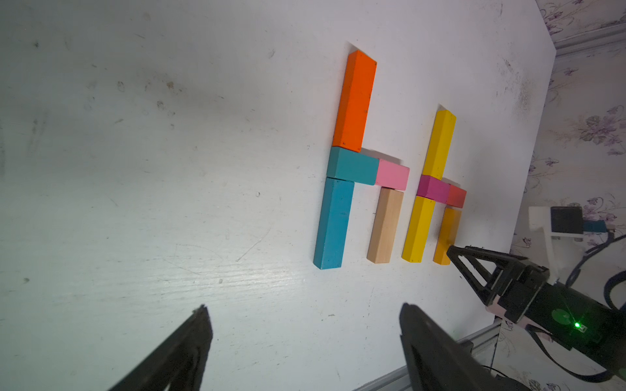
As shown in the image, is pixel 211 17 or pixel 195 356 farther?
pixel 211 17

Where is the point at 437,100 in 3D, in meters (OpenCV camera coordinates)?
(0.182, -0.123, 0.313)

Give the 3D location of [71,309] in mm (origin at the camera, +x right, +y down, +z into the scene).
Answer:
(-153, 70, 140)

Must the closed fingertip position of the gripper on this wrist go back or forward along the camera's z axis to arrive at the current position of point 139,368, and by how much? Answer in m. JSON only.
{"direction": "back", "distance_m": 0.032}

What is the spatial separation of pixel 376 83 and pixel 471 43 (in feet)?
0.740

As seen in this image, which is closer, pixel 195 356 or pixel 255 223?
pixel 195 356

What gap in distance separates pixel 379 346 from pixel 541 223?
0.906 feet

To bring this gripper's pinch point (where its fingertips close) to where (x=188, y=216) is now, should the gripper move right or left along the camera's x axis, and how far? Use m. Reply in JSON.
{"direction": "left", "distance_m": 0.092}

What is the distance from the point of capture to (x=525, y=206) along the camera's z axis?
0.624m

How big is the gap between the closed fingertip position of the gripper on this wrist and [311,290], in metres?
0.154

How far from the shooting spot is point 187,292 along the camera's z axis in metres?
0.175

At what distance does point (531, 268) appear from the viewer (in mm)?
285

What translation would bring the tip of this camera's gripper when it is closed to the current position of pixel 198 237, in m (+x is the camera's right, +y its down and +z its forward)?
(-0.088, -0.017, 0.078)

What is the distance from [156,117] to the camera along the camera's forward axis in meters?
0.148

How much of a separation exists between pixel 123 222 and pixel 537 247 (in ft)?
2.906

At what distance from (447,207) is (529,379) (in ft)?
1.980

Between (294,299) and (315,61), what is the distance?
0.222m

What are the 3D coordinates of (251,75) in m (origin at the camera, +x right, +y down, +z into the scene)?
(-0.047, -0.088, 0.176)

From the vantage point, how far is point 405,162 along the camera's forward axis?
0.969 ft

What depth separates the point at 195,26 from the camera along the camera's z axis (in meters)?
0.152

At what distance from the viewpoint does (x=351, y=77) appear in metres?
0.216

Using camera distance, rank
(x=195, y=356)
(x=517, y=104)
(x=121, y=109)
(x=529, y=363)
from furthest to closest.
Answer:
(x=529, y=363), (x=517, y=104), (x=121, y=109), (x=195, y=356)

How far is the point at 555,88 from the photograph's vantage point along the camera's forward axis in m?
0.597

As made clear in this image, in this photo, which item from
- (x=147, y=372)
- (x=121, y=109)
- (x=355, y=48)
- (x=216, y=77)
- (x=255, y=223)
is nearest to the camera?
(x=147, y=372)

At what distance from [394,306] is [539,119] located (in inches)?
24.43

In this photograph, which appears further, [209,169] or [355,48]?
[355,48]

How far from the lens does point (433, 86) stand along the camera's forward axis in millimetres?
305
